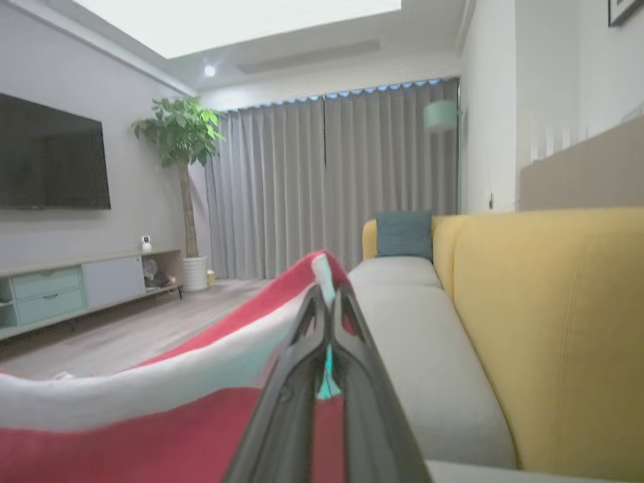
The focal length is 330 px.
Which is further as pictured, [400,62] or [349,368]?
[400,62]

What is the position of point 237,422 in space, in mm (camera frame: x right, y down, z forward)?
(-29, 62, 109)

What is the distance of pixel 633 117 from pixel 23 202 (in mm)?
3005

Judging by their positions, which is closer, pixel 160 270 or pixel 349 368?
pixel 349 368

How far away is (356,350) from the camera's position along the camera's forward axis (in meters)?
0.073

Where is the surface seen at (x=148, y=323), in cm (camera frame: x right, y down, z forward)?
(-128.3, 60.3, 240.8)

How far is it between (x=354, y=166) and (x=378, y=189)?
0.379 m

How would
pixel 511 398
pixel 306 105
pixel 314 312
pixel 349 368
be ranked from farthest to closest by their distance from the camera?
1. pixel 306 105
2. pixel 511 398
3. pixel 314 312
4. pixel 349 368

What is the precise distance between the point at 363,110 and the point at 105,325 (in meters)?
3.236

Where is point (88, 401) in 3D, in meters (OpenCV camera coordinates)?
(-0.081, 0.056, 0.110)

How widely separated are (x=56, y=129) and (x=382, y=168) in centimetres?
289.8

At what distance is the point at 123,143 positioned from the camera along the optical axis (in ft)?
10.031

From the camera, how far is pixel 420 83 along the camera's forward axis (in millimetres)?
3624

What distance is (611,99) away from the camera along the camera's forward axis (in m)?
1.293

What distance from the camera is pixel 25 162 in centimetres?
216.4

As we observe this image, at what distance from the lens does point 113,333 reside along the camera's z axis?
86.03 inches

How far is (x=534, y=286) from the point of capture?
1.664 feet

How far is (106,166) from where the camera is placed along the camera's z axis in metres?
2.872

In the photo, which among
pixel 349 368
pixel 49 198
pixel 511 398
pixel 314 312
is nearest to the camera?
pixel 349 368

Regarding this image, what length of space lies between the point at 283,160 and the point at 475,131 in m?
2.159

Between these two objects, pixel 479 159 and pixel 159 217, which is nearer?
pixel 479 159

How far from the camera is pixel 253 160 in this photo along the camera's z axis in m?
4.093

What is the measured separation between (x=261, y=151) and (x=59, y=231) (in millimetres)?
2261
